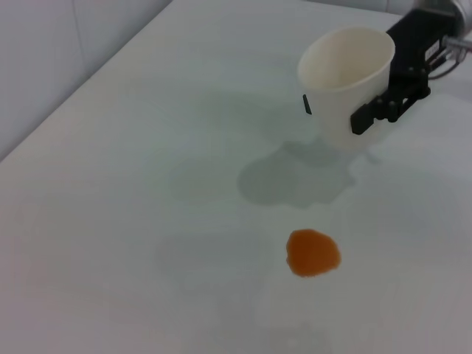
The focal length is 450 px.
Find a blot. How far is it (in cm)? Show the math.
Position in the image: (313, 254)
Edges: (287, 252), (339, 252)
Span in the image = 339 − 287 = 52 px
True span ≈ 4.7 cm
Distance from the camera = focal length × true span ÷ span in the image = 450 × 4.7 ÷ 52 = 40.7 cm
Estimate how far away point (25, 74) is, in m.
0.489
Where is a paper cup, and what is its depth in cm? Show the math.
Position in the image: (344, 66)
Edges: (301, 83), (383, 91)
Span in the image = √((383 − 301)² + (91 − 83)²) = 82 px
True span ≈ 6.4 cm
Distance from the camera = focal length × true span ÷ span in the image = 450 × 6.4 ÷ 82 = 35.1 cm
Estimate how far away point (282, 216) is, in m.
0.435
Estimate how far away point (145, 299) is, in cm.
36.1
